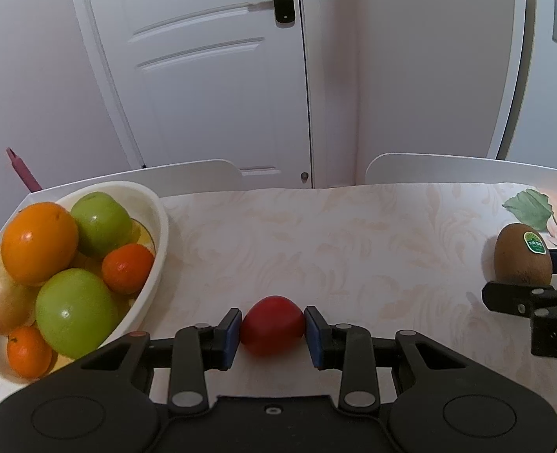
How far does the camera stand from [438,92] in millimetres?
396

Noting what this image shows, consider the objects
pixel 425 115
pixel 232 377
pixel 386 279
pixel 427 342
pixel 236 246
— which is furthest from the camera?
pixel 425 115

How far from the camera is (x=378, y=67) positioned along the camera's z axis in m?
0.699

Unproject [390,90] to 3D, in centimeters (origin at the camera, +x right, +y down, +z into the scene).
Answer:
(28.2, -34.8, 64.4)

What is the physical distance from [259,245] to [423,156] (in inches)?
6.04

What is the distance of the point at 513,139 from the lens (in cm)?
26.5

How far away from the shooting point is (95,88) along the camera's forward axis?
92.1 centimetres

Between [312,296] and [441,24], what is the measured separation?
1.472ft

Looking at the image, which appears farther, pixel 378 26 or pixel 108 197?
pixel 378 26

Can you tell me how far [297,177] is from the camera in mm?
1298

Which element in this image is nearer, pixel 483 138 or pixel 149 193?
pixel 149 193

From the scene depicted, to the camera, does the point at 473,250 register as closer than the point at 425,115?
Yes

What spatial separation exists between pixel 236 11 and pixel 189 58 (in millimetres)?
249

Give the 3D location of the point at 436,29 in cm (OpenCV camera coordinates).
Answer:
(25.2, -32.0, 33.6)

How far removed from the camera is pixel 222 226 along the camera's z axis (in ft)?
0.747

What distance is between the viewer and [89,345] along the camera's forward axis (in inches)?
4.91

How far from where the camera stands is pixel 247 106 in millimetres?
1060

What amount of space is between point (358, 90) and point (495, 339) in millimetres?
1046

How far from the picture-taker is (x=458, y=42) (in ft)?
0.956

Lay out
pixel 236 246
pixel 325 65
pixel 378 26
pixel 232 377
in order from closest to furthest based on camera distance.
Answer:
pixel 232 377 < pixel 236 246 < pixel 378 26 < pixel 325 65

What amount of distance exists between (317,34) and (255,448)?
1081mm

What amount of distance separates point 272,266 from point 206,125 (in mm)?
1065

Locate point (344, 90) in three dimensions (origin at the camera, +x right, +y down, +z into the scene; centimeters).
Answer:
(24.6, -51.5, 99.4)
